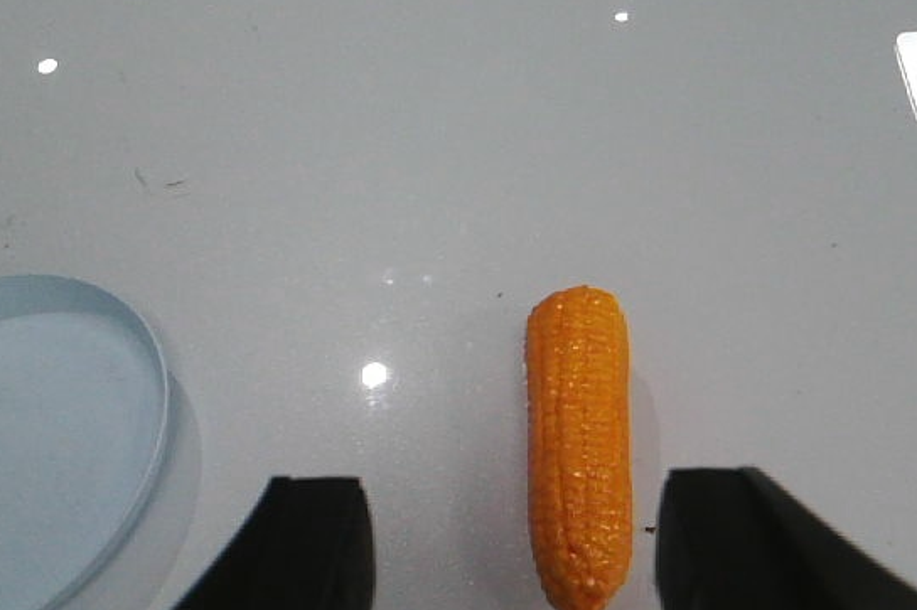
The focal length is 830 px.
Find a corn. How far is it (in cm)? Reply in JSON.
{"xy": [577, 332], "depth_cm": 33.2}
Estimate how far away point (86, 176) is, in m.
0.475
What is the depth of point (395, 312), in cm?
40.3
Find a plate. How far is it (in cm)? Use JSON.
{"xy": [64, 371], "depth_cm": 39.8}
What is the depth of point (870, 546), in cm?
32.0
